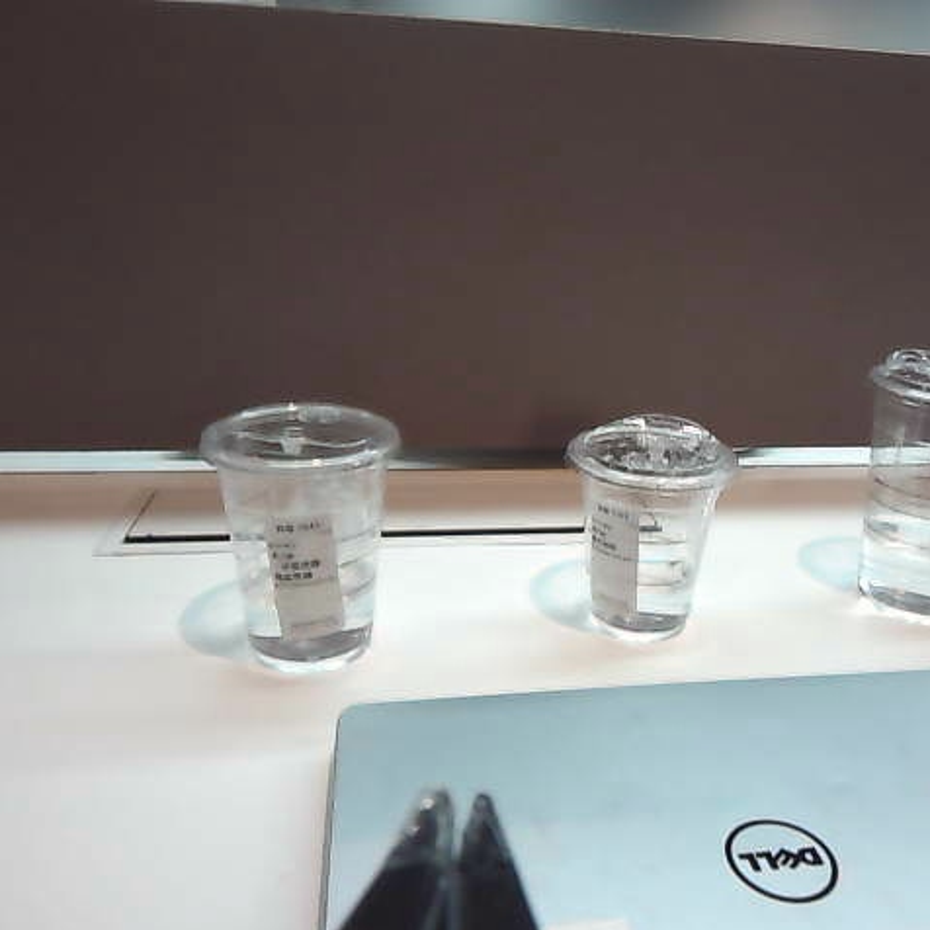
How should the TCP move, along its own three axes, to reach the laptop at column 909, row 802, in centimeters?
Move 15.6 centimeters right, 21.5 centimeters down and 19.0 centimeters forward.
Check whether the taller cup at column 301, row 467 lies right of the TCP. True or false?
false
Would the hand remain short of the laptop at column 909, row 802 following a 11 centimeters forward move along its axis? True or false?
true
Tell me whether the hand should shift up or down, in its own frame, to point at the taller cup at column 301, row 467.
Move down.
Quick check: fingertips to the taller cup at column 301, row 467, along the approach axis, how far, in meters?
Looks like 0.300 meters.
